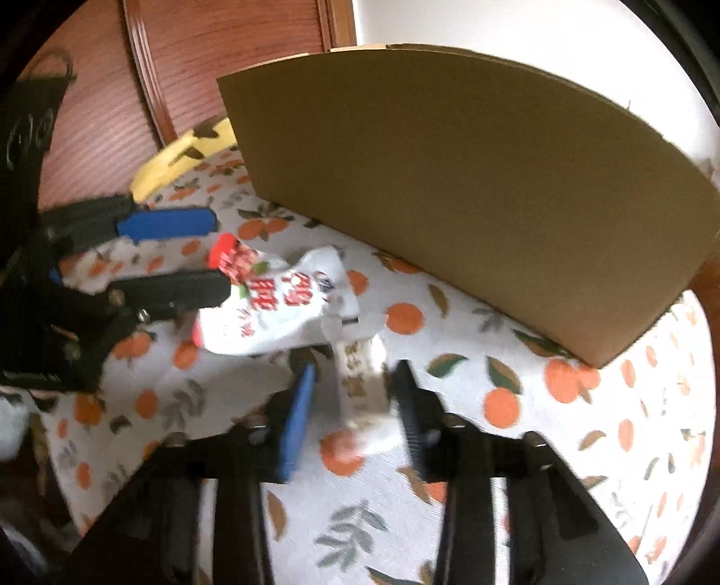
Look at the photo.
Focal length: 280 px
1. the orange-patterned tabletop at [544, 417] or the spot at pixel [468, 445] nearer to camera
It's the spot at pixel [468, 445].
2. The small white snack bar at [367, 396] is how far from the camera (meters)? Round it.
Close to 0.11 m.
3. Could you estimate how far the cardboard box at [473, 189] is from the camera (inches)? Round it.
It's about 4 in away.
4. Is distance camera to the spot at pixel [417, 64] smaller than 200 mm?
Yes
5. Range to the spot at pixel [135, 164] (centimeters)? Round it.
50 cm from the camera.
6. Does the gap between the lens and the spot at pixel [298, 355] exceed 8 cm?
Yes
